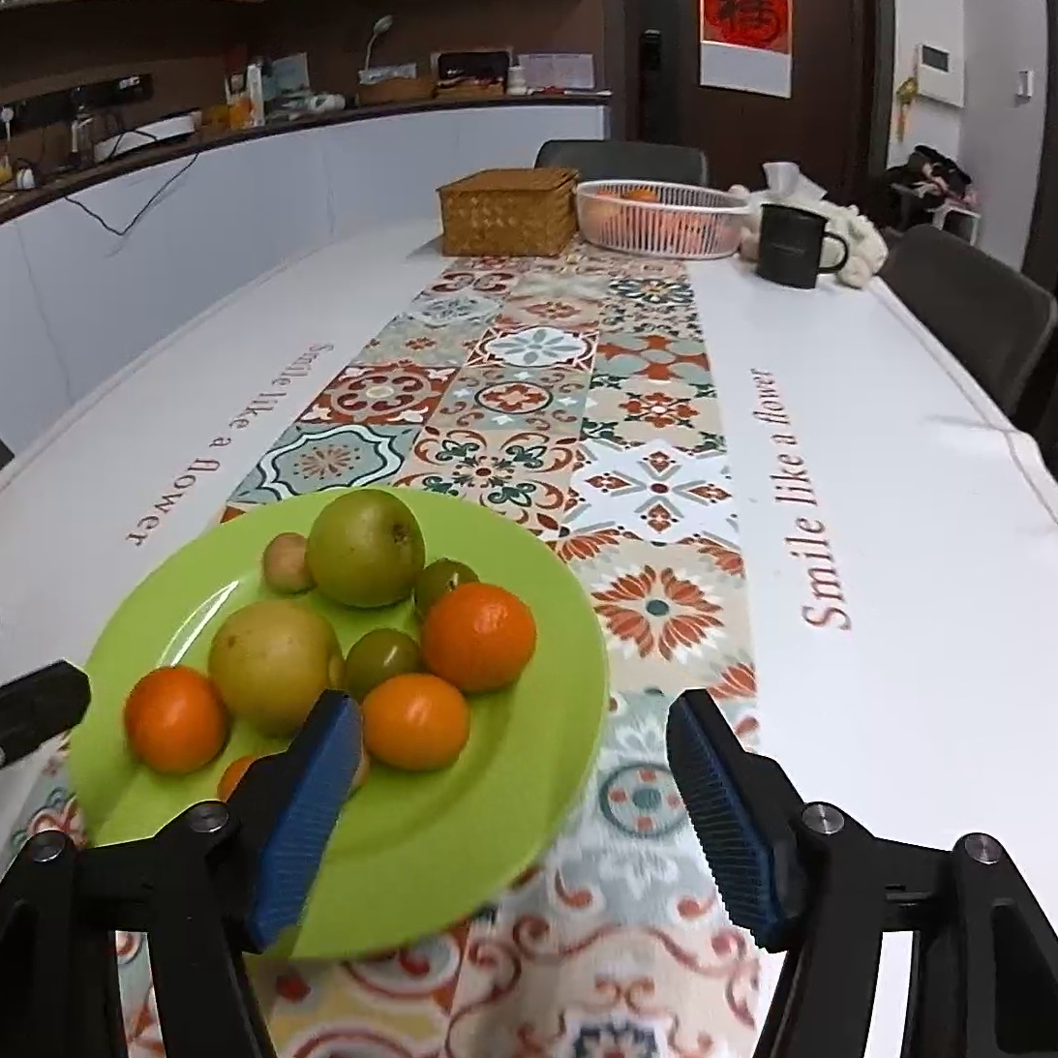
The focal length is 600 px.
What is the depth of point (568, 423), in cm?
37.9
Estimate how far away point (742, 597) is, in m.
0.259
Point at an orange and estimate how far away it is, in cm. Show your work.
Pixel: (481, 634)
Edge pixels: (432, 607), (525, 665)
Size in pixels = √((525 - 432)² + (665 - 607)²) = 110 px
Real size ≈ 3.8 cm
Depth = focal length × real size / size in pixels = 600 × 3.8 / 110 = 20.7 cm
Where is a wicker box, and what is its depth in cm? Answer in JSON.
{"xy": [492, 210], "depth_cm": 67.6}
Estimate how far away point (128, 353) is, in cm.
101.5
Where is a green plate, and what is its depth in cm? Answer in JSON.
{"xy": [421, 848], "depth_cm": 16.7}
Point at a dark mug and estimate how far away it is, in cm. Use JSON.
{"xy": [793, 236], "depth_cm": 59.7}
